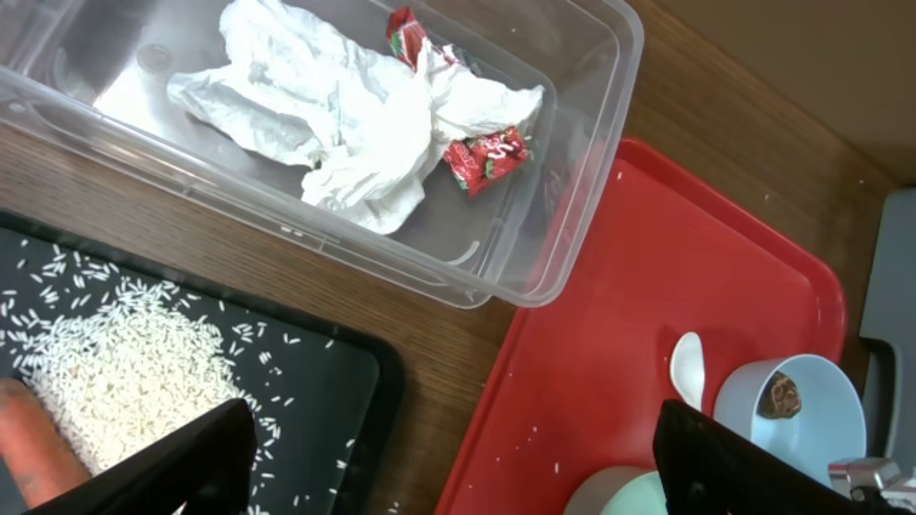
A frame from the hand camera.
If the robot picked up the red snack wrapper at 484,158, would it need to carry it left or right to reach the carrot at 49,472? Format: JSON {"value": "left"}
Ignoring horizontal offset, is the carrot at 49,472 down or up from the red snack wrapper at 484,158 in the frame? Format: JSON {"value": "down"}
